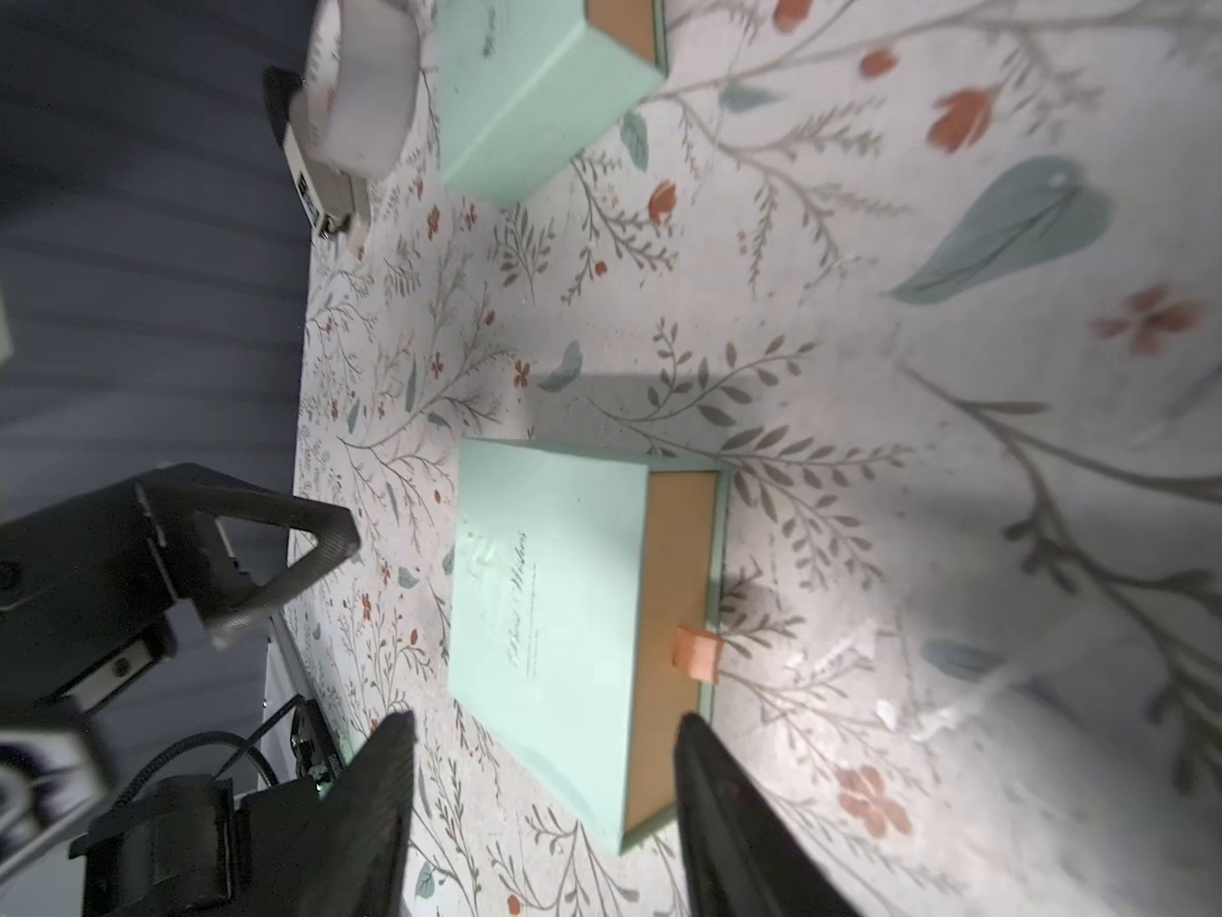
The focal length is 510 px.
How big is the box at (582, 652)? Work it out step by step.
Real span ≈ 9.0 cm
Endpoints: (572, 809), (595, 453)
Apparent span = √((595 − 572)² + (809 − 453)²) = 357 px
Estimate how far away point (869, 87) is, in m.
0.118
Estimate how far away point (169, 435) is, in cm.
54.9
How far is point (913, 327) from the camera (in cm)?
11.1
